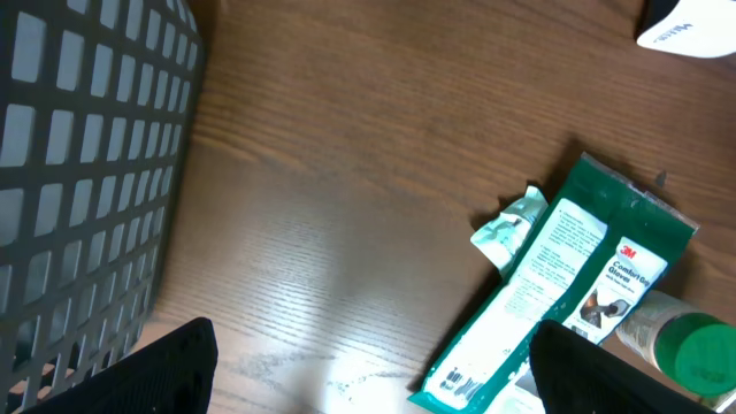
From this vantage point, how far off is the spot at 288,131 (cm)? 36.4
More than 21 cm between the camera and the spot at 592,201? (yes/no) Yes
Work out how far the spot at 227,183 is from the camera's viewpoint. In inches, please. 14.6
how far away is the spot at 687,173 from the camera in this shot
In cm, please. 37.8
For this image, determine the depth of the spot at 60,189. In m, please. 0.189
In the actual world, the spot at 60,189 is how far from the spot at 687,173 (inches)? 20.4
